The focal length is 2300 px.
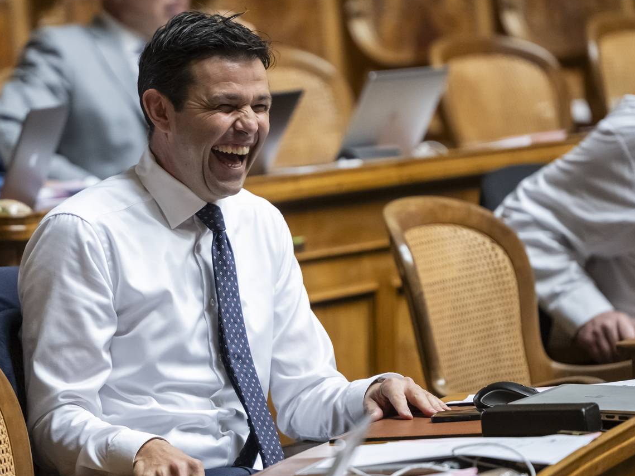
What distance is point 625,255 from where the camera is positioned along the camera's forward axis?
588 cm

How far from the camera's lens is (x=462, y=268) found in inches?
218

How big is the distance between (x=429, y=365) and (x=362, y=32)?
20.1 ft

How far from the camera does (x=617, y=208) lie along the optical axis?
5.77 metres

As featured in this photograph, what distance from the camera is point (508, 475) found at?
2681 millimetres

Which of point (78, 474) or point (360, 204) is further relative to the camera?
point (360, 204)

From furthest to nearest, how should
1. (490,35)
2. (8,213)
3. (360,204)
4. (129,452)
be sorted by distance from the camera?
(490,35)
(360,204)
(8,213)
(129,452)

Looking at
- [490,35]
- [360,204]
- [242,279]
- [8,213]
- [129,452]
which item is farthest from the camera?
[490,35]

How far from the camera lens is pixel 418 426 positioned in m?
3.41

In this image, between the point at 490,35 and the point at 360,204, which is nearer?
the point at 360,204

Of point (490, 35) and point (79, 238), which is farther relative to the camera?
point (490, 35)

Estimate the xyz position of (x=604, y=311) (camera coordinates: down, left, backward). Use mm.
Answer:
(179, -700, -5633)

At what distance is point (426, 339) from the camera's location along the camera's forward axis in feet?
16.9

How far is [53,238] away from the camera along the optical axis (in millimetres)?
3736

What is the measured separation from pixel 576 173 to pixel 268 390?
166cm

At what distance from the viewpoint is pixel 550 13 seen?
39.7 feet

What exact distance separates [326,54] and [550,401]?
806 centimetres

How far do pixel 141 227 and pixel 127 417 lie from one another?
1.10ft

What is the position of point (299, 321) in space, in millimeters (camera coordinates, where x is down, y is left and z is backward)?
(154, 34, -4266)

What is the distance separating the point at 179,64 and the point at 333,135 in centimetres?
544

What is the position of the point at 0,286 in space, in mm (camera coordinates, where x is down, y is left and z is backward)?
(85, 552, -4011)

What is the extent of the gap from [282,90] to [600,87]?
216 centimetres

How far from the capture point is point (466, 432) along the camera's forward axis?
3.20m
